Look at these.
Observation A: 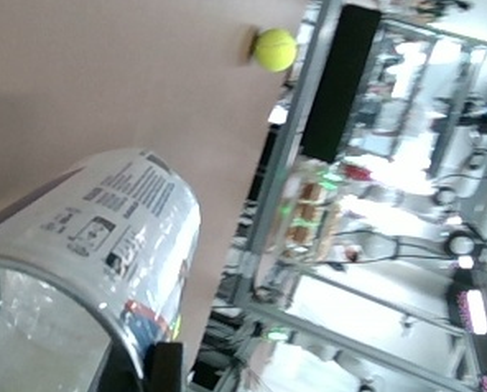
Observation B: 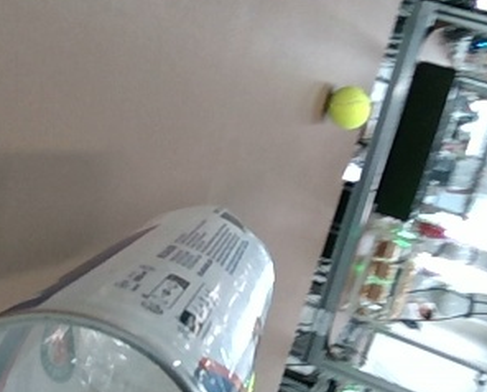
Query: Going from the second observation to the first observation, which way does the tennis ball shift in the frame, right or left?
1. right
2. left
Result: 2
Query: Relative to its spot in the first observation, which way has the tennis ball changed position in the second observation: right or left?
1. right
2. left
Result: 1
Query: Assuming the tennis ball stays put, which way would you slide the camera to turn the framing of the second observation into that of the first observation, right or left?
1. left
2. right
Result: 2
